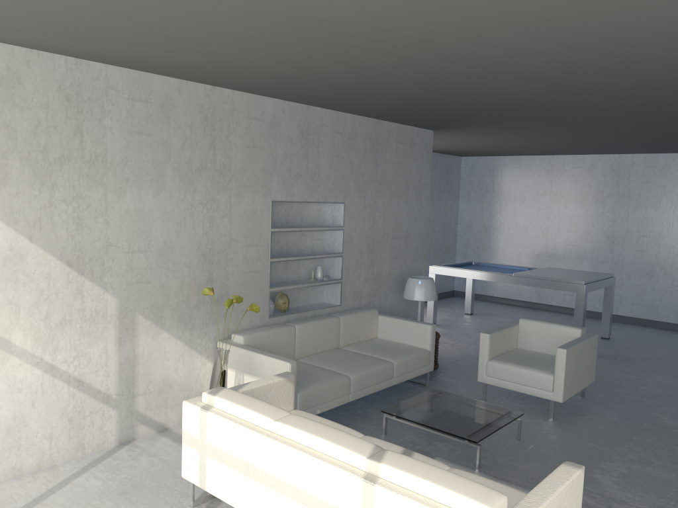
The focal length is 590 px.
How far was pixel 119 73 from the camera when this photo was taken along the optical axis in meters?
3.74

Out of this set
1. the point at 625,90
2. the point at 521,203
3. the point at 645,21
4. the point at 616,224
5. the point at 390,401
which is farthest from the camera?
the point at 521,203

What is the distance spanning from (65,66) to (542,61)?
2747 millimetres

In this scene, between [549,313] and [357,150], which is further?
[549,313]

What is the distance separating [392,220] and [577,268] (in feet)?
14.4

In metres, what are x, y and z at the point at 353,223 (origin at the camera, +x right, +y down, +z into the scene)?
(0.14, -0.29, 5.67)

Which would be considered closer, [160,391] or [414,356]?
[160,391]

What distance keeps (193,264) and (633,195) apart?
691 centimetres

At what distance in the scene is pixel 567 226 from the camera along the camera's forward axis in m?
9.22

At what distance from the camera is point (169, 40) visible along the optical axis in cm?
303

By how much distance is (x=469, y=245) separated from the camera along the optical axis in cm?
1035

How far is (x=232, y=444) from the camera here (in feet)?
9.61

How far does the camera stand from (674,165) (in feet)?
26.9

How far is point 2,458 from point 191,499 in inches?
46.3

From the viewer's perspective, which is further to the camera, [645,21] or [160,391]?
[160,391]

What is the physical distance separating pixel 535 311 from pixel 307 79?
6.76 meters

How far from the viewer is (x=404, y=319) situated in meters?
5.58

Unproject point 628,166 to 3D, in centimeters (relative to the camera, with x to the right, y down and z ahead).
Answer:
(423, -129, 860)

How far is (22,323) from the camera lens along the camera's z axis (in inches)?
135

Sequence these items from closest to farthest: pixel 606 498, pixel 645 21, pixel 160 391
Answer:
pixel 645 21 < pixel 606 498 < pixel 160 391

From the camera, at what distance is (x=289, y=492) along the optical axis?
267 centimetres

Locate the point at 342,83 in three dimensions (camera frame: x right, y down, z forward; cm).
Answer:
(2, -117, 400)

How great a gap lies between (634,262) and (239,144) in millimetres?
6602
